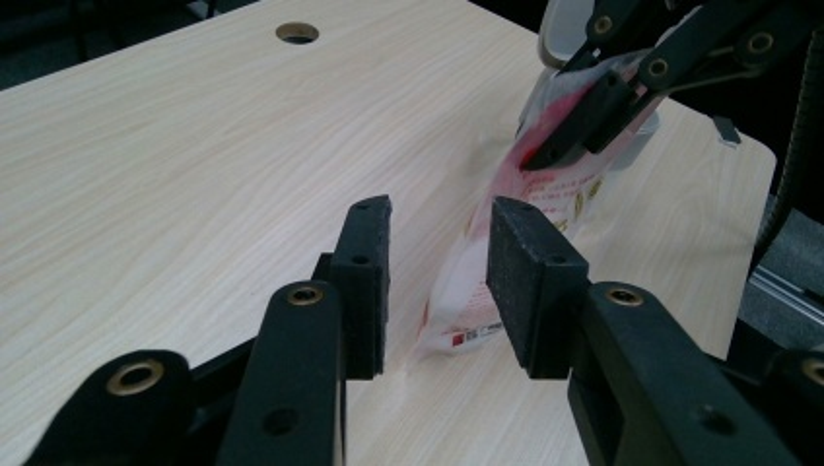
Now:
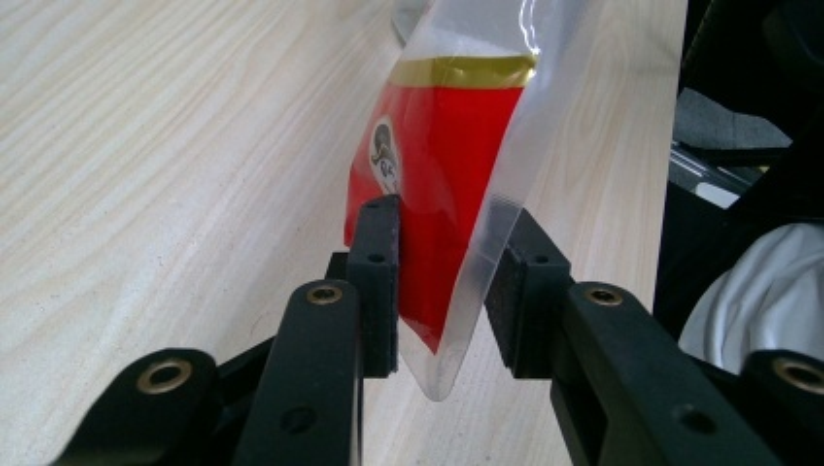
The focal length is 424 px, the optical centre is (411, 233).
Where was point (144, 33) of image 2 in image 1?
[343, 177]
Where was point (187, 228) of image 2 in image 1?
hidden
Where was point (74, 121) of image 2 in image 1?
[298, 231]
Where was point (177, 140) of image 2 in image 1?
hidden
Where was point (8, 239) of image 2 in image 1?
[256, 300]
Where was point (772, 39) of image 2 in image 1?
out of view
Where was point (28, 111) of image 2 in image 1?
[275, 222]
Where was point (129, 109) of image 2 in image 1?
[329, 227]
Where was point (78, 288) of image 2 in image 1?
hidden
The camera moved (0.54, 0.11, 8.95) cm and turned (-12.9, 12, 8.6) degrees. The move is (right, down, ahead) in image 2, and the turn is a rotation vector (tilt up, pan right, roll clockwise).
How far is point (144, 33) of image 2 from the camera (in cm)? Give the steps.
Match in image 1: (343, 177)
Lens distortion: small
With the camera's turn undone = (343, 177) rotated by (12.9, -12, -8.6) degrees = (224, 88)
Shift in x = 224 - 144 = 80 px
Pixels from centre = 224 - 411 = -187 px
Depth = (focal length × move right - pixels from centre × move ahead) / shift = (424 × 0.54 - (-187) × 8.95) / 80 = (228.96 - (-1673.65)) / 80 = 1902.61 / 80 = 23.8 cm
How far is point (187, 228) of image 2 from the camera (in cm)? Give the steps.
Match in image 1: hidden, so can't triangulate
Estimated depth ≈ 18.9 cm
